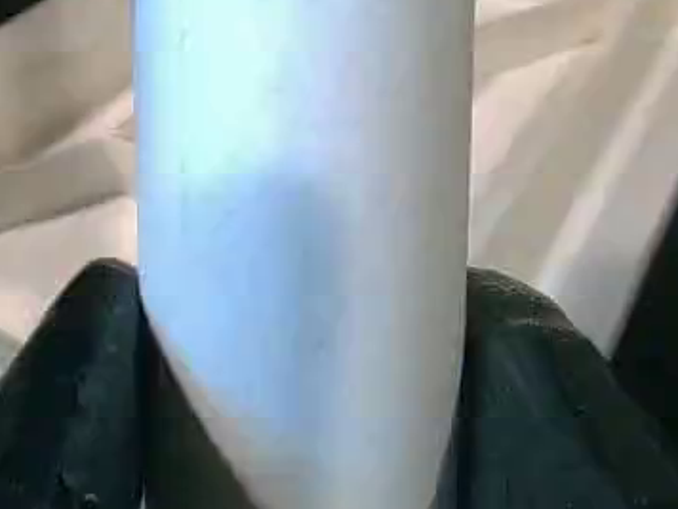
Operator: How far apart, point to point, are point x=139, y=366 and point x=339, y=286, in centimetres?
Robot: Measured point to point, point x=139, y=366 and point x=339, y=286 are 2.6 cm apart.
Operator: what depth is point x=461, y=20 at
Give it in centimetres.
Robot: In this image, the depth of point x=461, y=20 is roughly 8.7 cm.
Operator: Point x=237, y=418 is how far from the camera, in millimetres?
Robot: In this image, the depth of point x=237, y=418 is roughly 83 mm.
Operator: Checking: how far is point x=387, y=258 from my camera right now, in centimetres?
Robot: Point x=387, y=258 has a depth from the camera of 8.3 cm.
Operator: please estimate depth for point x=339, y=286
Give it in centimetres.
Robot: The z-distance from the camera to point x=339, y=286 is 8.1 cm.
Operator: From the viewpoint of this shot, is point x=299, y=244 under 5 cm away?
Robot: No.
